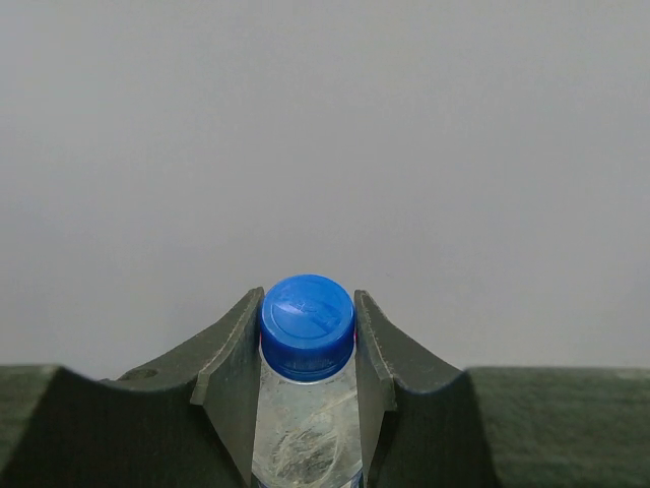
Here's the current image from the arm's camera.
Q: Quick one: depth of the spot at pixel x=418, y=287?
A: about 55.4 centimetres
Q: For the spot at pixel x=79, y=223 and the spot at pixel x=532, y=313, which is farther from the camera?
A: the spot at pixel x=532, y=313
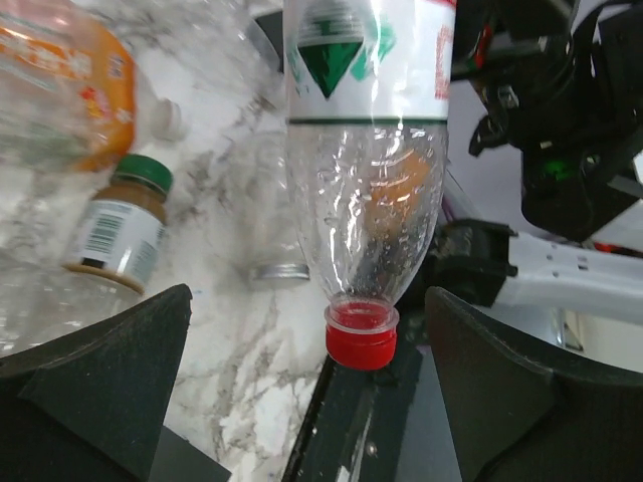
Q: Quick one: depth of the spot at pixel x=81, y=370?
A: about 8.3 centimetres
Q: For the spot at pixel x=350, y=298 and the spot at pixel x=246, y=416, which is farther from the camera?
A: the spot at pixel x=246, y=416
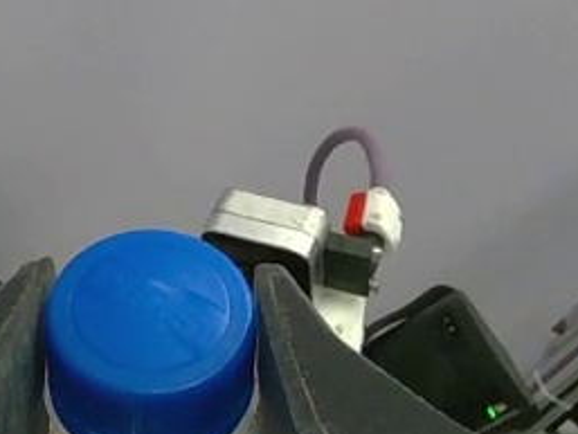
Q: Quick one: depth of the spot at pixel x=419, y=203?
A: about 72.6 centimetres
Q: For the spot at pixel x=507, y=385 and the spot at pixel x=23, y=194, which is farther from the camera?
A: the spot at pixel x=23, y=194
